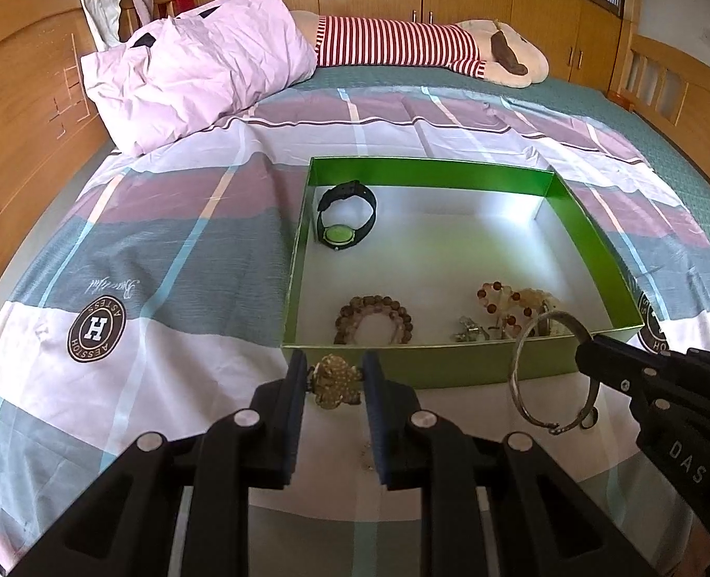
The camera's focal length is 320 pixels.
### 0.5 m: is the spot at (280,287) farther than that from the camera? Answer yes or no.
No.

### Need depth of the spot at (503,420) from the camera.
Its depth is about 0.210 m.

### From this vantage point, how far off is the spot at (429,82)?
About 0.708 m from the camera.

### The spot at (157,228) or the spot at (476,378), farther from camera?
My answer is the spot at (157,228).

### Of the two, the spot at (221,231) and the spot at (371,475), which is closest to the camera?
Should be the spot at (371,475).

